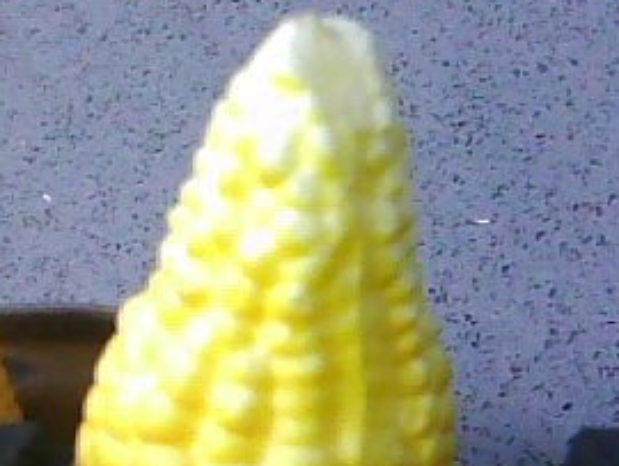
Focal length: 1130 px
From the look of it, the point at (374,242) is 10.2cm from the camera.
In camera coordinates, the point at (161,301) has a depth of 11.0cm.
From the look of it, the point at (322,90) is 10.1cm from the camera.
The depth of the point at (10,327) is 18.8cm.
